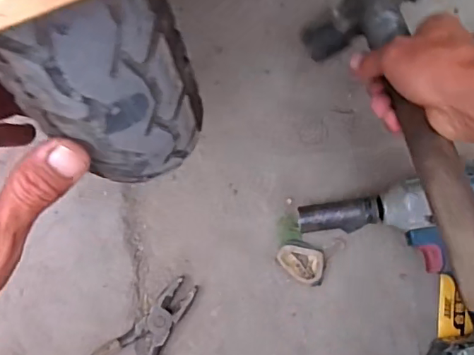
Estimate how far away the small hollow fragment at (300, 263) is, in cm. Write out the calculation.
Edges: (276, 255), (324, 271)
Physical span ≈ 5.2 cm
Apparent span = √((324 − 276)² + (271 − 255)²) = 51 px
Focal length ≈ 510 px
Distance = focal length × physical span ÷ apparent span = 510 × 5.2 ÷ 51 = 52.0 cm
